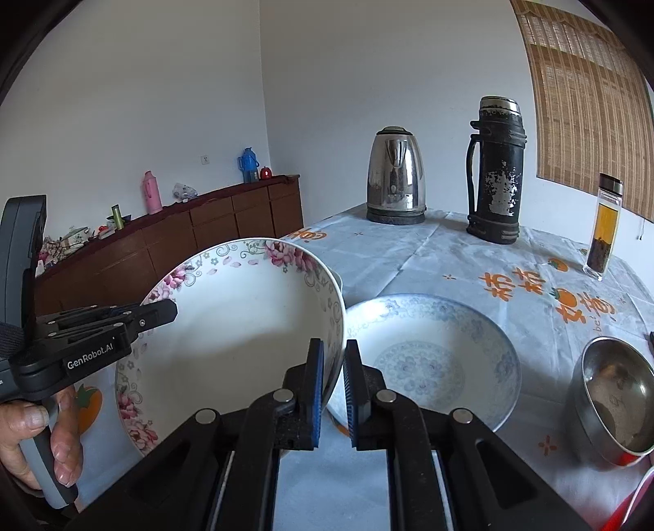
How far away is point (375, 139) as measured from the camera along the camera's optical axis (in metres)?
0.561

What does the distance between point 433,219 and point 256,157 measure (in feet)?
7.985

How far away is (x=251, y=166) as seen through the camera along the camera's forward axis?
7.526ft

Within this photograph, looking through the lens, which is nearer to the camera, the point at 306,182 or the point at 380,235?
the point at 380,235

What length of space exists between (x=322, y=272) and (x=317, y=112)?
2401 millimetres

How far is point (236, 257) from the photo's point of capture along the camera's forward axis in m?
0.194

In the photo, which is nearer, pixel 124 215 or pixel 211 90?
pixel 124 215

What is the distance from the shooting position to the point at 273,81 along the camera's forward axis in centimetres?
205.8

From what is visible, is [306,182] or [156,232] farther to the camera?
[306,182]

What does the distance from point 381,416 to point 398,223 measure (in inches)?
22.69

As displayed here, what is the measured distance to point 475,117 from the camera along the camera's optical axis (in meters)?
1.230

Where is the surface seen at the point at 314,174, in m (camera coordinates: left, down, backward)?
(0.152, -1.059, -2.327)

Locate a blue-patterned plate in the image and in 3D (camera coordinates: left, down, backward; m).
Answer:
(429, 360), at (-0.093, 0.073, -0.212)

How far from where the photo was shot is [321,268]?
0.505 ft

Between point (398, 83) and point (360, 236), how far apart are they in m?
1.734

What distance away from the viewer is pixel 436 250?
446 mm

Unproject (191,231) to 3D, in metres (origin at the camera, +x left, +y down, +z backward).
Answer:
(1.071, -0.384, -1.715)

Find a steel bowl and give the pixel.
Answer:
(613, 404)

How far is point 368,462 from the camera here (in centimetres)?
13.9
